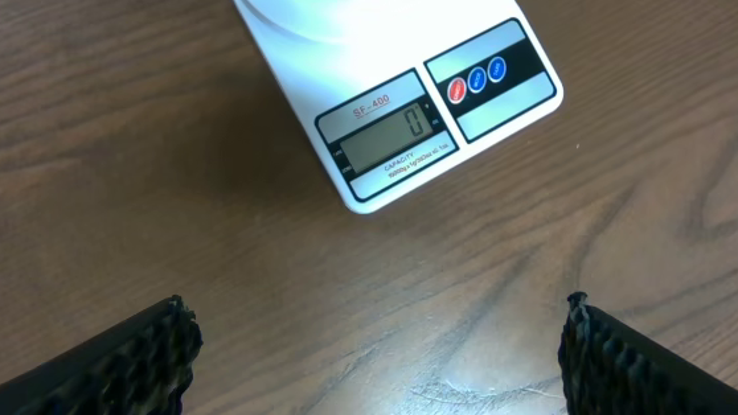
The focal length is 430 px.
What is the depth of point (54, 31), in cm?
26.4
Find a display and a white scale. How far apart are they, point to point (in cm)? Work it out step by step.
Display: at (404, 128), depth ≈ 24.9 cm
White scale: at (410, 65), depth ≈ 25.2 cm
Difference in the image plane ≈ 3.8 cm
Depth difference = 25.2 - 24.9 = 0.3 cm
Total distance = √(difference in the image plane² + depth difference²) = √(3.8² + 0.3²) = 3.8 cm
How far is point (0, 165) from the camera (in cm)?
24.7
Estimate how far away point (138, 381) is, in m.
0.081
